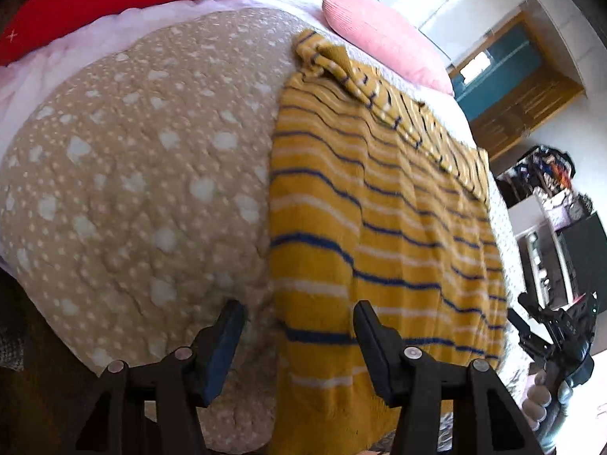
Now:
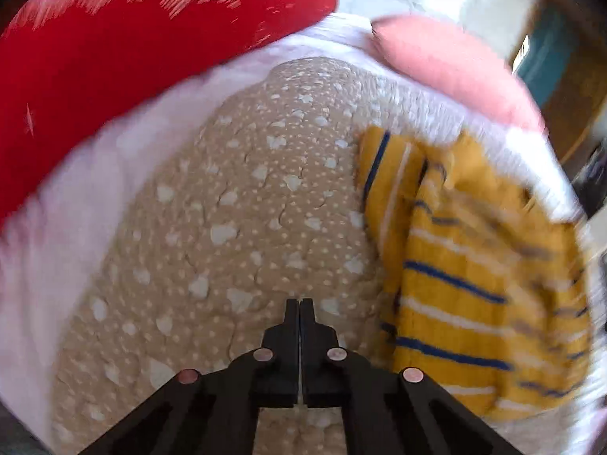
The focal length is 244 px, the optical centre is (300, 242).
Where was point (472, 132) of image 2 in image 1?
[385, 75]
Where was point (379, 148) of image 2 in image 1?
[303, 43]
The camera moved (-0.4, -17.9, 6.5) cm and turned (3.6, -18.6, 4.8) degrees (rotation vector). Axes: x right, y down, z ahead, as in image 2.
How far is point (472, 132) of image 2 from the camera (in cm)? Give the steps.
Match in image 1: (385, 75)
Lens distortion: too large to triangulate
Depth by eye ~ 30.1 cm
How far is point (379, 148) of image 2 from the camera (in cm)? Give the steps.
Match in image 1: (303, 43)
Lens distortion: too large to triangulate
Depth by eye ~ 19.2 cm
